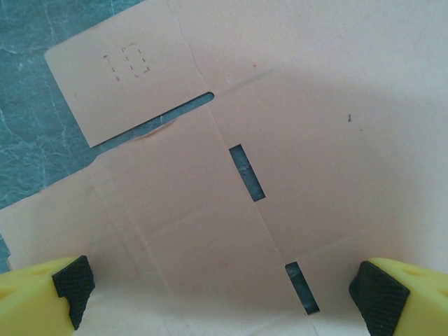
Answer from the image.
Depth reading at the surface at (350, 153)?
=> 95 mm.
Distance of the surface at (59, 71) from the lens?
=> 92 mm.
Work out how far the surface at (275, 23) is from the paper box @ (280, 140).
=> 39 mm.
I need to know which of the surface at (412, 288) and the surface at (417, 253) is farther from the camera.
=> The surface at (417, 253).
